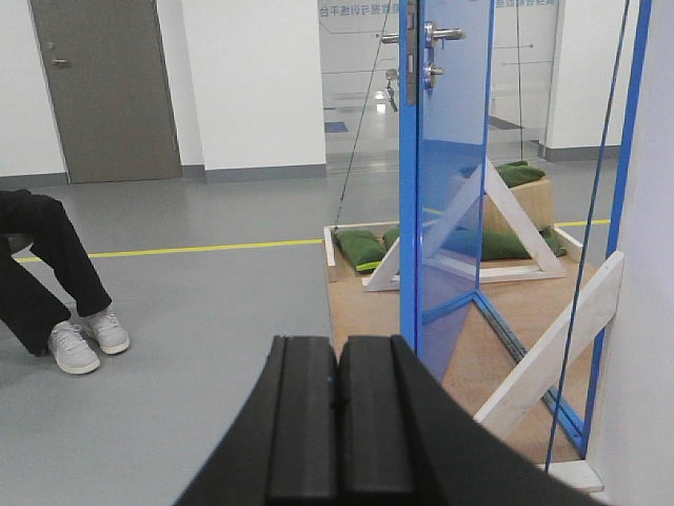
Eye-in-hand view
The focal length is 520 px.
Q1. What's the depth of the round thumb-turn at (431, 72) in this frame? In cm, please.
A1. 114.2

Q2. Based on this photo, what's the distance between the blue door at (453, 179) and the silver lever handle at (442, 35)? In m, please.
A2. 0.449

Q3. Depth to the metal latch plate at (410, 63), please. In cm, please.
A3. 105.1

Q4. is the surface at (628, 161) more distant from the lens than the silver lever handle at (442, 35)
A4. nope

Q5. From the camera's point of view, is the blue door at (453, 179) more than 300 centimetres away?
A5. nope

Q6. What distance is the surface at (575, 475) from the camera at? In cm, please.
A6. 120.0

